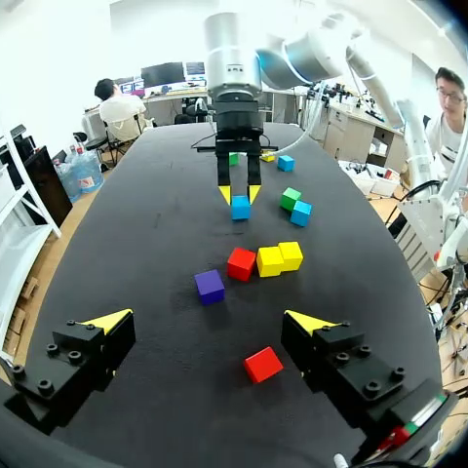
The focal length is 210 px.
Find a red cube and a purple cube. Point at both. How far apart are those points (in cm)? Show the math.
Red cube: pixel (242, 260), depth ≈ 26.8 cm
Purple cube: pixel (210, 283), depth ≈ 24.8 cm
Difference in the image plane ≈ 5.0 cm
Depth difference = 26.8 - 24.8 = 2.0 cm
Total distance = √(difference in the image plane² + depth difference²) = √(5.0² + 2.0²) = 5.4 cm
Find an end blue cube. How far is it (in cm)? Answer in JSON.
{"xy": [286, 161], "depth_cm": 45.8}
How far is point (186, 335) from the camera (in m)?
0.23
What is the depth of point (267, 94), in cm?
225.4
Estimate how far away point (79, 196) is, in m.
1.86
